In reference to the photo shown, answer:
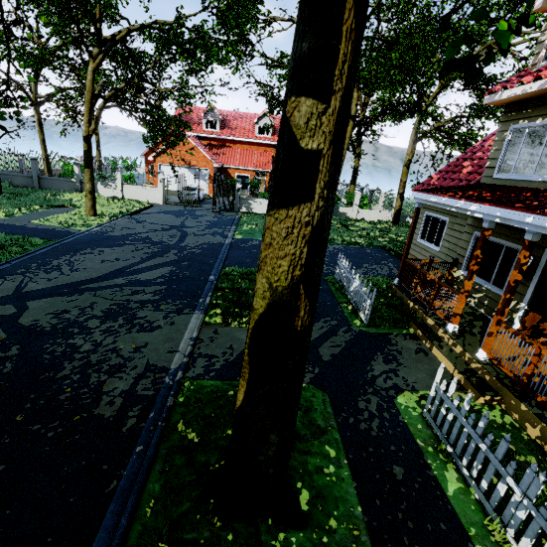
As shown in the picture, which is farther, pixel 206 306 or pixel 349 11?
pixel 206 306

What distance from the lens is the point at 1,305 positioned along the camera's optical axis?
7792mm

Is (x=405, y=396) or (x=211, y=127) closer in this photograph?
(x=405, y=396)

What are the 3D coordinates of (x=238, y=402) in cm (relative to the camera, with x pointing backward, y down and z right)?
(-370, 153, -42)

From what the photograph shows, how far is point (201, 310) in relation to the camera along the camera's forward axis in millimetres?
8896

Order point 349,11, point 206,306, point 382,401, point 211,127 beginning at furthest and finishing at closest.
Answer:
1. point 211,127
2. point 206,306
3. point 382,401
4. point 349,11

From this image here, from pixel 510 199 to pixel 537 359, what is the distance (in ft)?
11.5

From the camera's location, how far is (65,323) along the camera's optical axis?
7357mm

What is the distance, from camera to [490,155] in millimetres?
9958

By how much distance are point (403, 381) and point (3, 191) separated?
27352 mm

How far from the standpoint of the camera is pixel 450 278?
11152mm

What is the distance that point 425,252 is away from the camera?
14.7 m

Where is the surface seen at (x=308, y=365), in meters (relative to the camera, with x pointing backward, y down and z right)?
(-6.72, 1.97, 0.73)

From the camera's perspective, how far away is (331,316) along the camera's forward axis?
9.17m

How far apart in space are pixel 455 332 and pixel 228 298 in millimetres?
6193

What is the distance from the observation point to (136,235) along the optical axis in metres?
15.7

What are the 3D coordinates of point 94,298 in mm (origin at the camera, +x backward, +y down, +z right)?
(-8744, 705, -5033)

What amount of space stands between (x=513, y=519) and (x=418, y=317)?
19.5ft

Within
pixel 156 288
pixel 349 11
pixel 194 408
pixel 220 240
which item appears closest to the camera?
pixel 349 11

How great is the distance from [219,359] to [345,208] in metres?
22.8

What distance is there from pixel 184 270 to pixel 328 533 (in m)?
9.56

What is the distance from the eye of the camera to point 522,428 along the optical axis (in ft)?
18.2

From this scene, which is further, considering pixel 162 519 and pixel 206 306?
pixel 206 306
